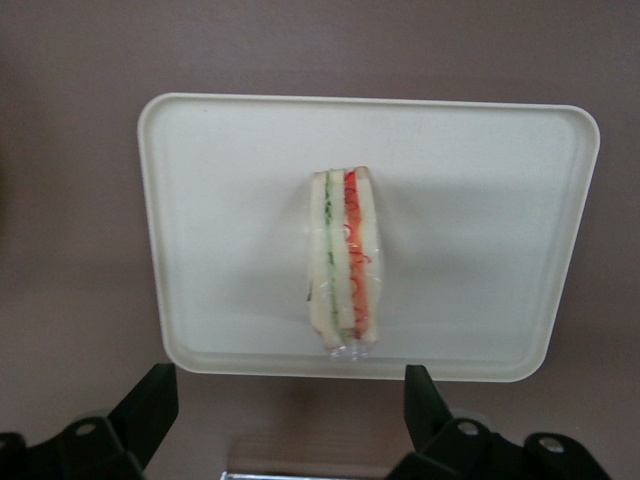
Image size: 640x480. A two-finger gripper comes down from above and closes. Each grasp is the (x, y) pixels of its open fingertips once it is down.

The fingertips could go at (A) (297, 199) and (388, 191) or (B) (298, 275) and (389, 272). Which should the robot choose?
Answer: B

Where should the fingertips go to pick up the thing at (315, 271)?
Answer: [[296, 264], [391, 265]]

